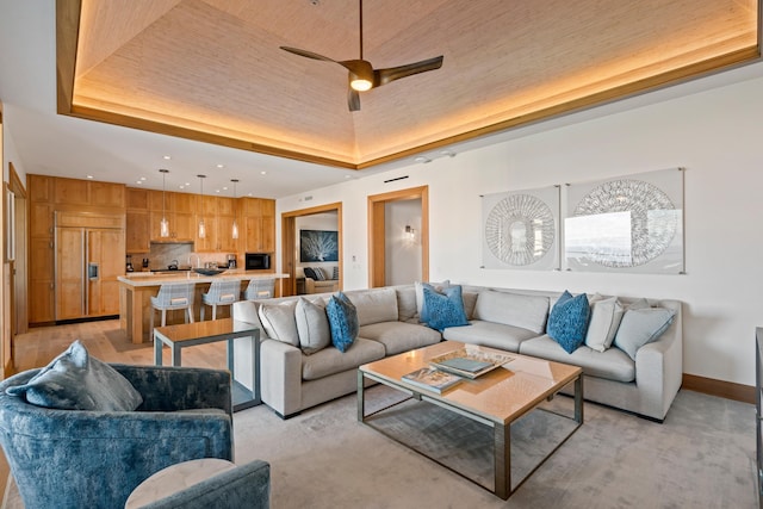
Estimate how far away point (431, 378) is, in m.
2.381
